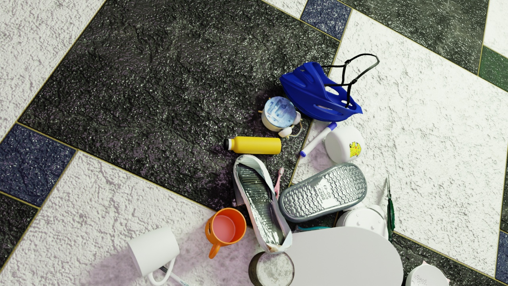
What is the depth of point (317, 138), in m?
0.996
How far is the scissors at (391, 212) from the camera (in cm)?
98.0
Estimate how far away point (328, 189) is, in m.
0.871
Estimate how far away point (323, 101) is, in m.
0.885
